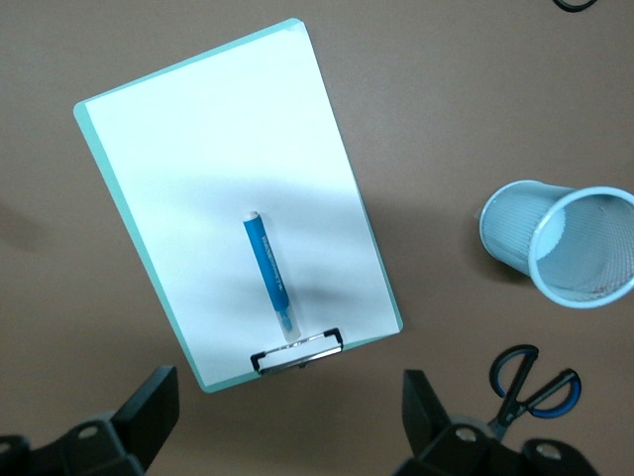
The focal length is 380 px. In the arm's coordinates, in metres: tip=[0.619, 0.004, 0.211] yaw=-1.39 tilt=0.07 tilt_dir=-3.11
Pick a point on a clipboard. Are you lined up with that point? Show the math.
Clipboard: at (178, 168)
Where the gripper would land: (308, 261)
Error right in the picture ≈ -0.120 m
Error up in the picture ≈ 0.091 m
Picture right, in the arm's axes = (cos(yaw), sin(yaw)) = (cos(-1.39), sin(-1.39)) = (0.180, -0.984)
Picture up, in the arm's axes = (-sin(yaw), cos(yaw)) = (0.984, 0.180)
Move = error right · picture right + error up · picture up = -0.120 · (0.180, -0.984) + 0.091 · (0.984, 0.180) = (0.068, 0.134) m
Target = tip + move = (0.619, 0.004) + (0.068, 0.134) = (0.687, 0.138) m
Length of the move = √(0.068² + 0.134²) = 0.150 m
Lined up (within 0.02 m)? 0.150 ≥ 0.02, so no
